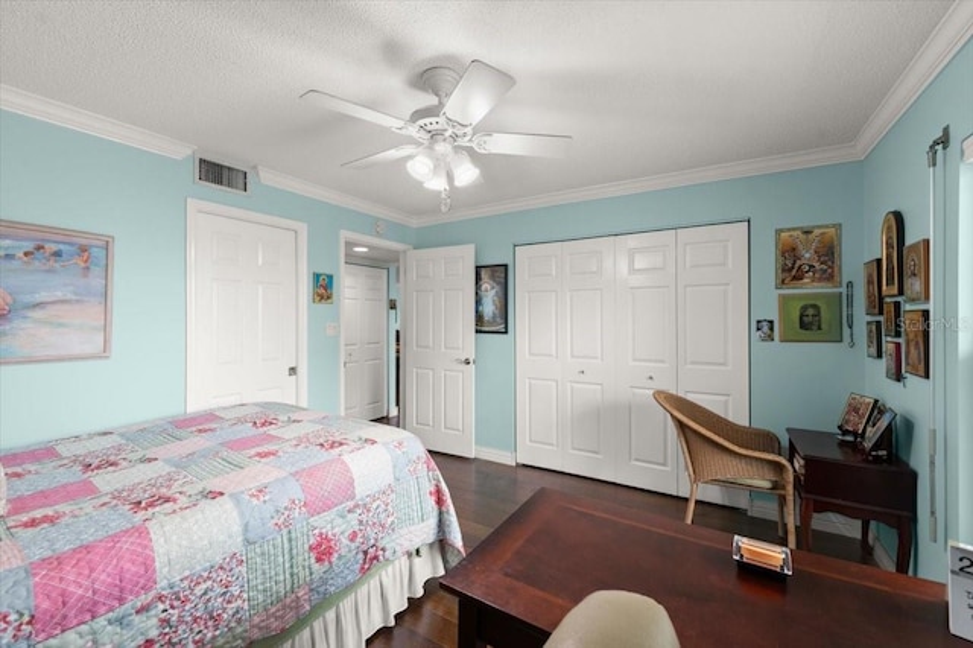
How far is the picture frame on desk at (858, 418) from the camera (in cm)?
237.9
